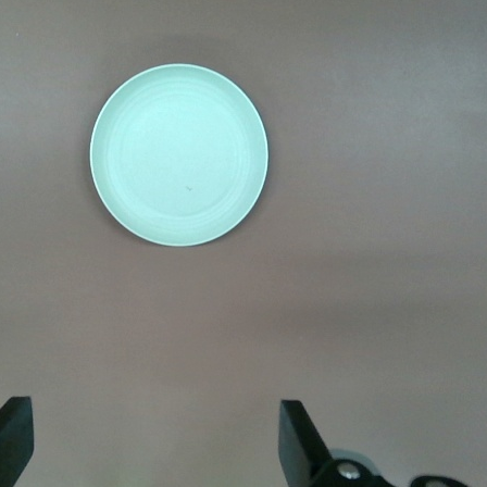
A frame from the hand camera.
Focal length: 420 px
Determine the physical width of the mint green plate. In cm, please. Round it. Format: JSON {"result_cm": 23}
